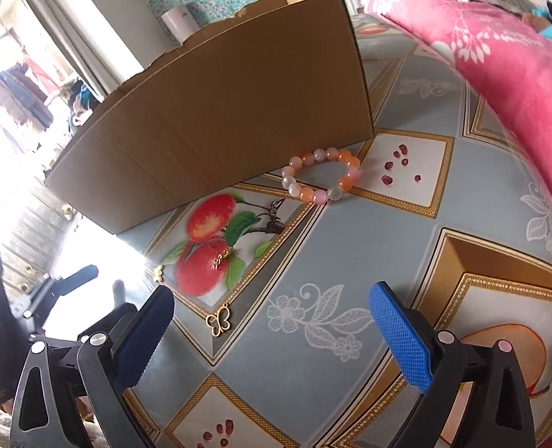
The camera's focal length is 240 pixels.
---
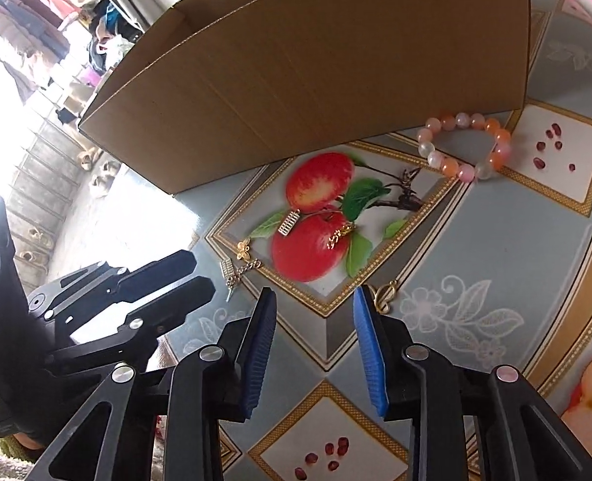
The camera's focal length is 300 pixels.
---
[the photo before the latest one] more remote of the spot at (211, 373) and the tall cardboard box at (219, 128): The tall cardboard box at (219, 128).
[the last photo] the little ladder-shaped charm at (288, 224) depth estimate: 18.3 centimetres.
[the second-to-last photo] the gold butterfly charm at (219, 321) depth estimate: 13.7 centimetres.
